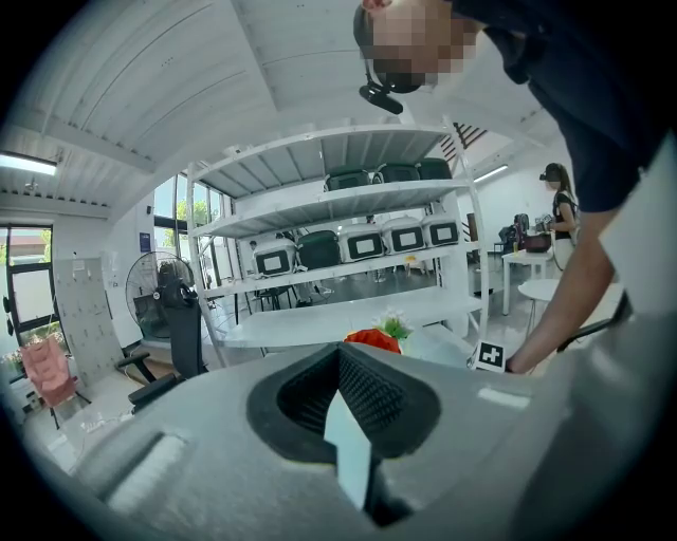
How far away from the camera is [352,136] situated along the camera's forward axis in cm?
87.3

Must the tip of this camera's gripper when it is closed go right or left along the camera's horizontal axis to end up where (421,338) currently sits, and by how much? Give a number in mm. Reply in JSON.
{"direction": "right", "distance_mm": 393}

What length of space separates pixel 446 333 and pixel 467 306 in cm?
56.2

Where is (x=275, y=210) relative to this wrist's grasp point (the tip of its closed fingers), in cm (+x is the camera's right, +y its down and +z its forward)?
(-34.3, -36.4, 72.2)

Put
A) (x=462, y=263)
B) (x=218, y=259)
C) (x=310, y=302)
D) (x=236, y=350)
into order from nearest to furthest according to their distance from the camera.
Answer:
(x=462, y=263)
(x=236, y=350)
(x=310, y=302)
(x=218, y=259)

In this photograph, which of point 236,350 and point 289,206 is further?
point 236,350

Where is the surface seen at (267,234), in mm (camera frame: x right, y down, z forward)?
(-645, -304, 1416)

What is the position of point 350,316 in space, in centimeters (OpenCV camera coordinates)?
(11.1, 37.0, 112.8)

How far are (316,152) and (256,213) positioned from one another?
2.046ft

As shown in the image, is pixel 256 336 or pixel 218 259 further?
pixel 218 259

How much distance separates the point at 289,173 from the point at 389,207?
0.928 metres

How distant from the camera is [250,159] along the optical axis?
0.861 meters

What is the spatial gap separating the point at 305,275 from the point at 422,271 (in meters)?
3.587

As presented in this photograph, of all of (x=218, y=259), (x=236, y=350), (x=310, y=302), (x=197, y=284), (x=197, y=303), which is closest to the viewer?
(x=197, y=303)

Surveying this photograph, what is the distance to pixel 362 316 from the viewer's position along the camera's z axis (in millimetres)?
1088

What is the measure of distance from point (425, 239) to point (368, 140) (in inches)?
31.61

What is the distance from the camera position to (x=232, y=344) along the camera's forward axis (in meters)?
0.920

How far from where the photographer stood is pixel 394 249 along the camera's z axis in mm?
1004

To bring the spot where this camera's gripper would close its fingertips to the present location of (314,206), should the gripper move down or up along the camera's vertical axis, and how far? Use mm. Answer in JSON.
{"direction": "up", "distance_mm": 429}

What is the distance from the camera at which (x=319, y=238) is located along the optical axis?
1033 mm

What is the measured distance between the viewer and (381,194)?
0.907 meters

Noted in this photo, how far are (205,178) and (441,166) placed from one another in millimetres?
1699

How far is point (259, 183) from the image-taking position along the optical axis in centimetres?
123.4

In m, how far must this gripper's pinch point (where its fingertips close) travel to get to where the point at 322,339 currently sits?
0.873

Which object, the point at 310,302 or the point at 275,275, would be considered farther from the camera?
the point at 310,302

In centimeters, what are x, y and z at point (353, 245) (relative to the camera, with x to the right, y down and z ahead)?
(11.8, -13.3, 101.8)

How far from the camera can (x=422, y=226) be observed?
102.4 centimetres
